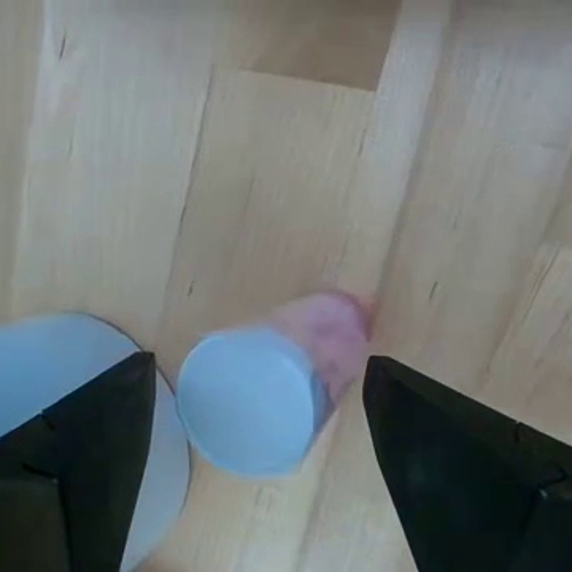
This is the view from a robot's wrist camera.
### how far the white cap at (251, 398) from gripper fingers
Approximately 1.7 cm.

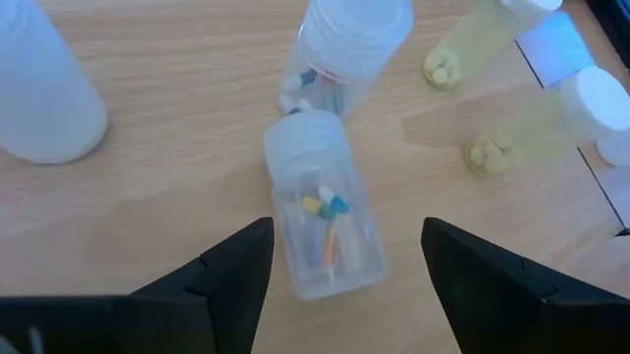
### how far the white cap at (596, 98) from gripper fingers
Approximately 10.2 cm.

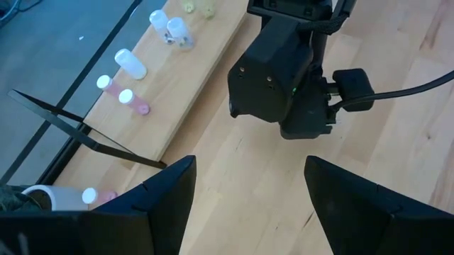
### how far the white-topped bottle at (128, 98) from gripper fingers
Approximately 34.2 cm.

